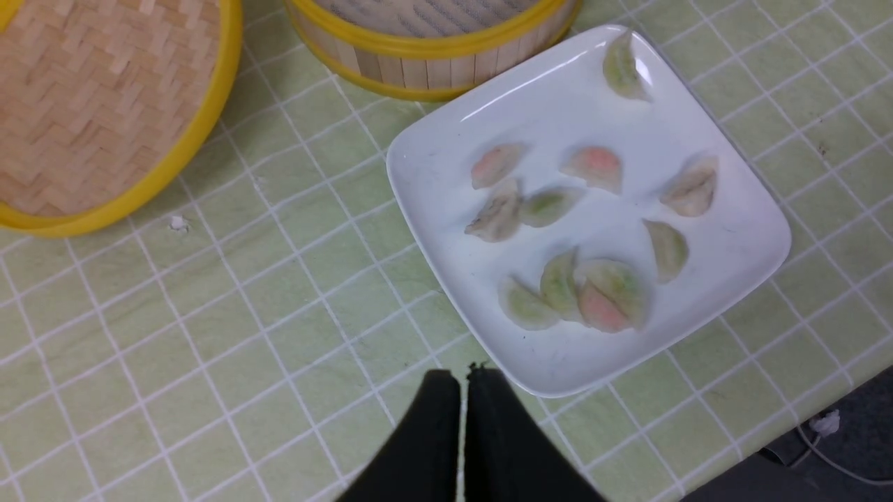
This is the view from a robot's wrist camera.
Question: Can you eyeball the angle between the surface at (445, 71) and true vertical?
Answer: 1 degree

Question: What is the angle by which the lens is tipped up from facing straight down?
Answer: 17 degrees

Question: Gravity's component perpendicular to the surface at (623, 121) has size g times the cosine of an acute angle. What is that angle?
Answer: 1 degree

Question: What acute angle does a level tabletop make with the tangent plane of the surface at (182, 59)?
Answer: 30 degrees

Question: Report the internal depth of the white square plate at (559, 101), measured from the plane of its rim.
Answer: 0.6 inches

